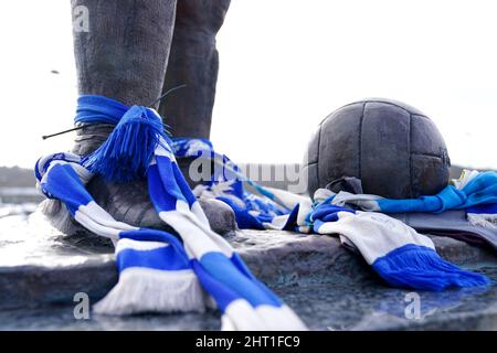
What depth would a depth sensor at the camera report for the folded scarf end at pixel (152, 293)? Use feet.
About 3.4 ft
Which is more close to camera, the statue foot at pixel (126, 198) or the striped scarf at pixel (157, 250)?
The striped scarf
Is the scarf tassel at pixel (424, 270) out past 2 ft from the camera?
Yes
Give an estimate of the distance between the statue foot at pixel (126, 198) and pixel (117, 74). Use feet.
About 0.8 ft
Estimate depth: pixel (117, 163). Use feet.
About 4.3 ft
Would pixel (46, 292) be more than 2 ft from the camera in this shot?
Yes
